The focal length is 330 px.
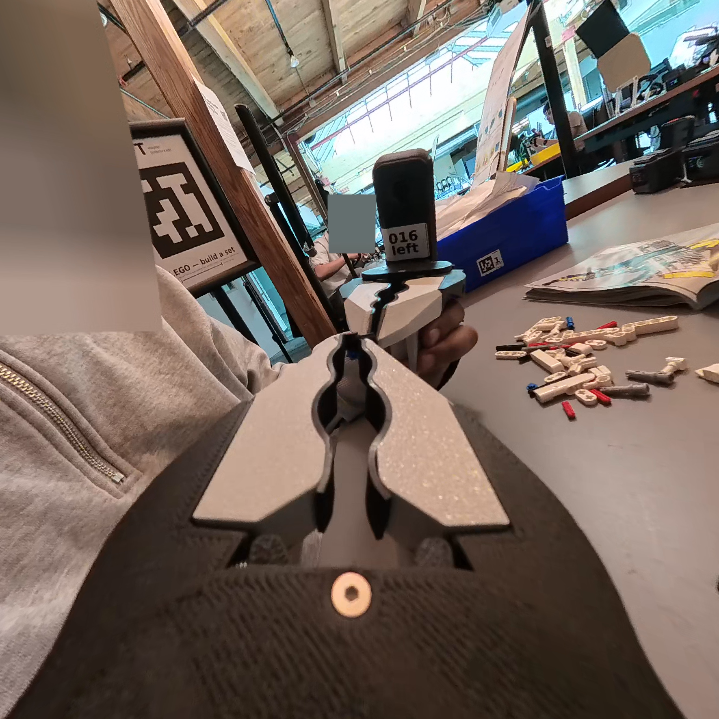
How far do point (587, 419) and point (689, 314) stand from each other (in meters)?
0.136

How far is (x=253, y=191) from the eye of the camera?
1778 mm

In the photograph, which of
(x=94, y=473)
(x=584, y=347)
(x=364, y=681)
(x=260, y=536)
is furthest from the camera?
(x=584, y=347)

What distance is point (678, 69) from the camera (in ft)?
5.788

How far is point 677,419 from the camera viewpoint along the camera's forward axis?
180 millimetres

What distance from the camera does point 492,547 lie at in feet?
0.195

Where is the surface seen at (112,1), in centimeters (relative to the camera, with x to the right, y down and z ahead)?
(-112.9, -162.5, 152.2)

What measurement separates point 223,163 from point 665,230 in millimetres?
1880

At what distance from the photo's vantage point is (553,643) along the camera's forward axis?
44mm

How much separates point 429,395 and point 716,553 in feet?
0.432

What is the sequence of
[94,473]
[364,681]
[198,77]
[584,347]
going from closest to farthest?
[364,681] → [94,473] → [584,347] → [198,77]

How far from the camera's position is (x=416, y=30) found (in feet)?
16.882

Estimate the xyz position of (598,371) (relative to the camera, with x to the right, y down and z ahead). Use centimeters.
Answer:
(16.7, 0.9, 23.3)

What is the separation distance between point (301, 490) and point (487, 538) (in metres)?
0.038

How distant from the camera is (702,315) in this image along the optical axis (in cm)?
24.7

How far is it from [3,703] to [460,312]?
0.305 meters

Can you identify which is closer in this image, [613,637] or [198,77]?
[613,637]

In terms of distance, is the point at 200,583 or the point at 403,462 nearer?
the point at 200,583

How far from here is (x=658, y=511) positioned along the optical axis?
0.475 ft

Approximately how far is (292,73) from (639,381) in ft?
21.331

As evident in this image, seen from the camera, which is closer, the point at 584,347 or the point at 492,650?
the point at 492,650

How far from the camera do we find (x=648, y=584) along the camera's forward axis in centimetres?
12.4

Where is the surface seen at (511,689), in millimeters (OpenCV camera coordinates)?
(19, 42, 40)
